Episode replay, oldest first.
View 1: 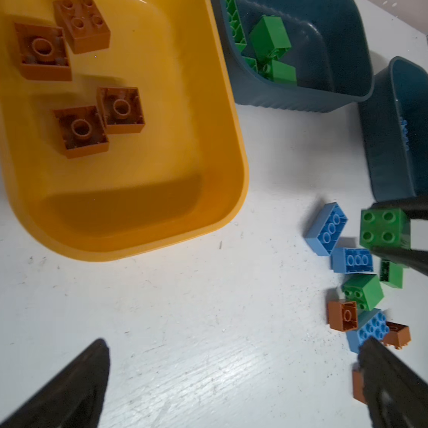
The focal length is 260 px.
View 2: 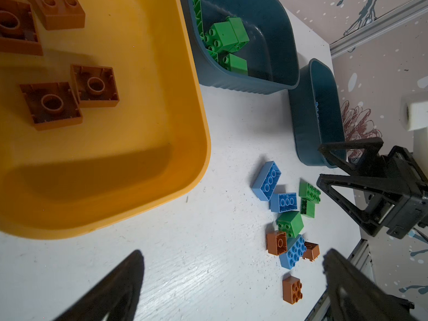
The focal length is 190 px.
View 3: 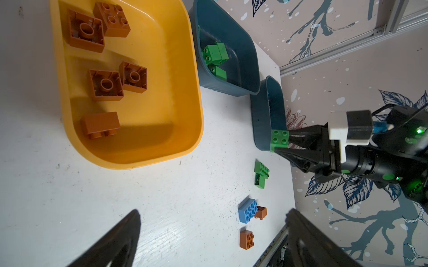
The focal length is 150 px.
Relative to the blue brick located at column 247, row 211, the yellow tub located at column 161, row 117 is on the left in the image.
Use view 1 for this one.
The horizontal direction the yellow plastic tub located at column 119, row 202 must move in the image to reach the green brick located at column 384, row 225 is right.
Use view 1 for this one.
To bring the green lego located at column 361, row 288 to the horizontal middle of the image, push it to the left.
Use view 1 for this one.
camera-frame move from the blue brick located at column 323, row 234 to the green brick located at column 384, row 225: 1.4 cm to the right, 2.0 cm up and 11.0 cm back
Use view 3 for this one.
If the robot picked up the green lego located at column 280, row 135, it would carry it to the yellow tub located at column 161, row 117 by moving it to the left in the frame.
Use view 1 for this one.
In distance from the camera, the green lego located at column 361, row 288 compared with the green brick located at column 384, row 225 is farther.
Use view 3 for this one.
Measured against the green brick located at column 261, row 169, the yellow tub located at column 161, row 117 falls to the left in the image.
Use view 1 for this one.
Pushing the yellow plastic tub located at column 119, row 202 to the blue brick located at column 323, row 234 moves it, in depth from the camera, farther
